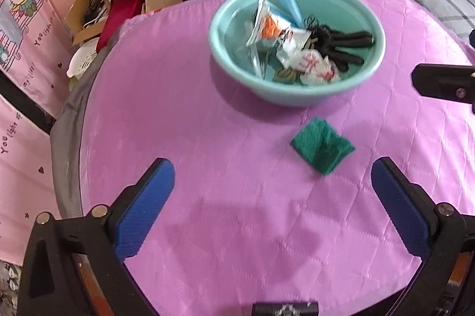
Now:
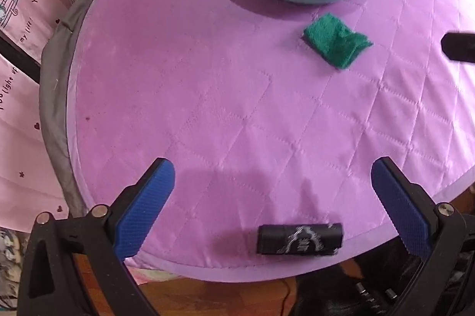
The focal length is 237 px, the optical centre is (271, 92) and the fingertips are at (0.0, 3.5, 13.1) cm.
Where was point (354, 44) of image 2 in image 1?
[338, 151]
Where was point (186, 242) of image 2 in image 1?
[195, 312]
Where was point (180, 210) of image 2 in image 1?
[190, 289]
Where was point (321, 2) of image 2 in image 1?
[310, 105]
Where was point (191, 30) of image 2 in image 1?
[189, 129]
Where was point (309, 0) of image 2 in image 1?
[298, 104]
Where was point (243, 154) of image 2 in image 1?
[239, 249]
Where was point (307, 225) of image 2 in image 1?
[291, 303]
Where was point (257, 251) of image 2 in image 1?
out of view
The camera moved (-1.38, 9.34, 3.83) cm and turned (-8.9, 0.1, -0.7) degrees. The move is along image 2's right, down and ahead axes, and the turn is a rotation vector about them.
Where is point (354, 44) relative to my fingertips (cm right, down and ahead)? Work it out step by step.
Match in image 1: (338, 151)
Lens distortion: too large to triangulate
Depth by eye ≈ 27.7 cm
Right of the camera ≈ 10.3 cm
Down from the camera ≈ -6.0 cm
From the fingertips = (right, down, depth) - fingertips = (10.3, -6.0, 27.7) - (0.0, 3.5, 13.1) = (10.3, -9.5, 14.6) cm
Would the fingertips close on that exact spot? no
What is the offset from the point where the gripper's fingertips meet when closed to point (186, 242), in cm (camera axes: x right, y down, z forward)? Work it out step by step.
Match in image 1: (195, 312)
Lens distortion: too large to triangulate
Depth by eye ≈ 19.6 cm
Right of the camera ≈ -8.7 cm
Down from the camera ≈ 15.5 cm
From the fingertips = (right, down, depth) - fingertips = (-8.7, 15.5, 19.6) - (0.0, 3.5, 13.1) = (-8.7, 12.0, 6.5) cm
Would the fingertips close on that exact spot? no
